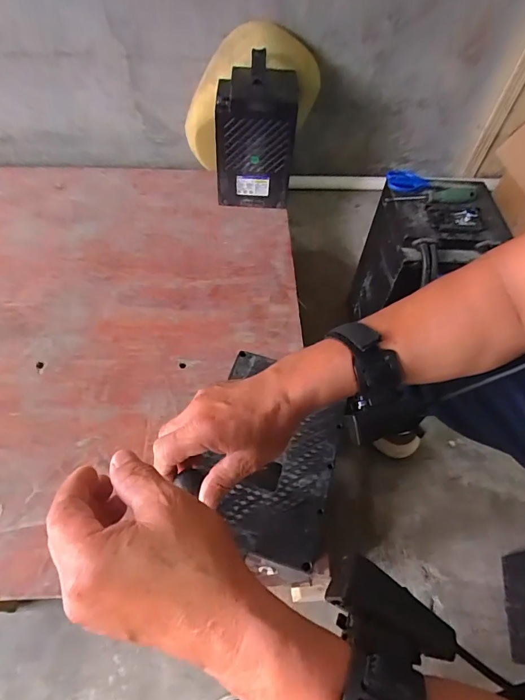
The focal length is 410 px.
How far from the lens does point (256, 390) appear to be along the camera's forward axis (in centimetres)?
34.0

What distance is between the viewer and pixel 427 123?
1167mm

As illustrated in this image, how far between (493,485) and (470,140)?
0.996 meters

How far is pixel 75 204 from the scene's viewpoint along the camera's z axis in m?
1.010

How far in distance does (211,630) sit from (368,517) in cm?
61.9

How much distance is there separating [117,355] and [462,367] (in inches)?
24.44

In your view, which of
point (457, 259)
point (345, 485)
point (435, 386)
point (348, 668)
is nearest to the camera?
point (348, 668)

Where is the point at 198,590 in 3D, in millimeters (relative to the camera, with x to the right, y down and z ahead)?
(-31, 118, 199)

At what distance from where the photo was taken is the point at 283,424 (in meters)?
0.333

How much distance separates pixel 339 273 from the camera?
104.6 cm

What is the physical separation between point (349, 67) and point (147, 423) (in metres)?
0.999

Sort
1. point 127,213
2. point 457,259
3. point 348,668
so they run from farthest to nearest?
point 127,213, point 457,259, point 348,668

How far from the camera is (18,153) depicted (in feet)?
3.769

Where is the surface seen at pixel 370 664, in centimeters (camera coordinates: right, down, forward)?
(5.2, 15.0, 19.4)

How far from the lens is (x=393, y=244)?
0.717 metres

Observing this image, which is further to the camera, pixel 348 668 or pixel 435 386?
pixel 435 386

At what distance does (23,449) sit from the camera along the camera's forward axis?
67.4cm

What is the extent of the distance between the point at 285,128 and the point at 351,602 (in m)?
0.902

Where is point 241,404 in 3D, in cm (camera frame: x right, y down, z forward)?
(-1.7, 4.5, 33.2)

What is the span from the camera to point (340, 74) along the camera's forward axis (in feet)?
3.379

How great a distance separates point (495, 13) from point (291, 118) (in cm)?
58.0

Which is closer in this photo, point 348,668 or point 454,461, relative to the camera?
point 348,668
